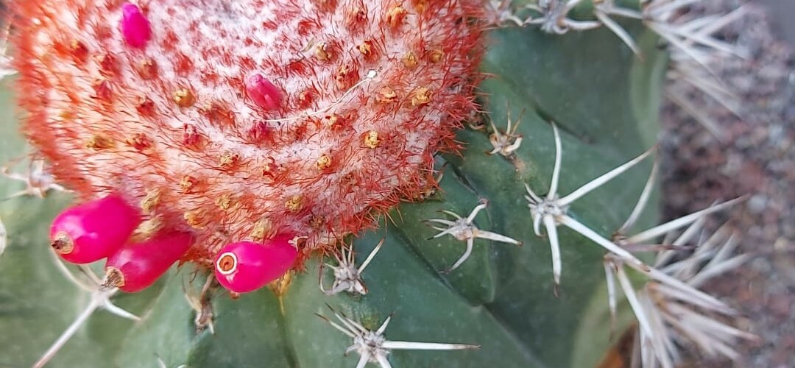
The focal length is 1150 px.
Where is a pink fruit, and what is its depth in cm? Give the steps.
Pixel: (93, 229)
Opposite edges: (51, 246), (138, 210)
Span in pixels = √((138 − 51)² + (246 − 210)²) = 94 px
True span ≈ 1.7 cm
Distance from the camera = focal length × true span ÷ span in pixels = 1150 × 1.7 ÷ 94 = 20.8 cm
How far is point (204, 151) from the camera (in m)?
0.211
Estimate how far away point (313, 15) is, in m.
0.215
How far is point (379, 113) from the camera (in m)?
0.217
